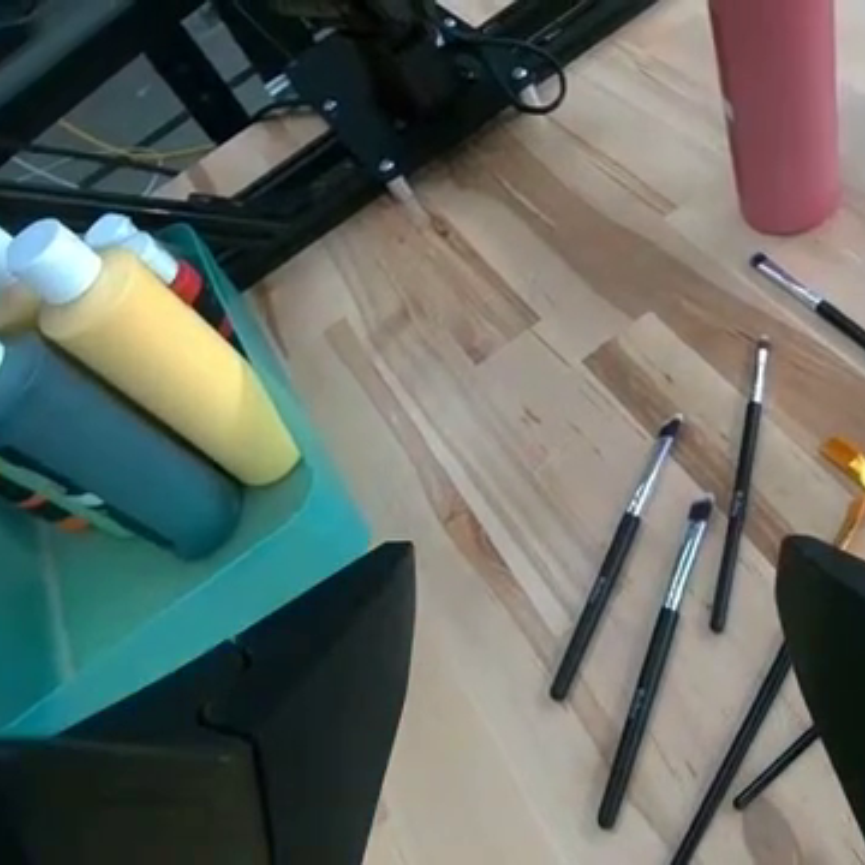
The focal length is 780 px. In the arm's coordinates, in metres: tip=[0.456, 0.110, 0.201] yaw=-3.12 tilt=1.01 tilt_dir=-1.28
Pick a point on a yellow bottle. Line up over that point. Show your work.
Yellow bottle: pixel (118, 320)
Spot straight below the gripper: (805, 795)
Offset right in the picture ~ -0.224 m
Offset up in the picture ~ 0.171 m
Picture right, in the arm's axes = (cos(yaw), sin(yaw)) = (cos(-3.12), sin(-3.12)) = (-1.000, -0.022)
Picture up, in the arm's axes = (-sin(yaw), cos(yaw)) = (0.022, -1.000)
Move = offset right * picture right + offset up * picture up = -0.224 * (-1.000, -0.022) + 0.171 * (0.022, -1.000) = (0.228, -0.166) m
Goal = tip + move = (0.456, 0.110) + (0.228, -0.166) = (0.684, -0.056) m
Length of the move = sqrt(0.228**2 + (-0.166)**2) = 0.282 m
Lined up before the move (within 0.02 m)? 0.282 >= 0.02, so no
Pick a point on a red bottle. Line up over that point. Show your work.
Red bottle: pixel (774, 34)
Spot straight below the gripper: (805, 795)
Offset right in the picture ~ 0.051 m, ignoring height (the point only appears left of the landing spot because of the viewpoint)
Offset up in the picture ~ 0.256 m
Picture right, in the arm's axes = (cos(yaw), sin(yaw)) = (cos(-3.12), sin(-3.12)) = (-1.000, -0.022)
Picture up, in the arm's axes = (-sin(yaw), cos(yaw)) = (0.022, -1.000)
Move = offset right * picture right + offset up * picture up = 0.051 * (-1.000, -0.022) + 0.256 * (0.022, -1.000) = (-0.045, -0.257) m
Goal = tip + move = (0.456, 0.110) + (-0.045, -0.257) = (0.411, -0.147) m
Length of the move = sqrt((-0.045)**2 + (-0.257)**2) = 0.261 m
Lined up before the move (within 0.02 m)? 0.261 >= 0.02, so no
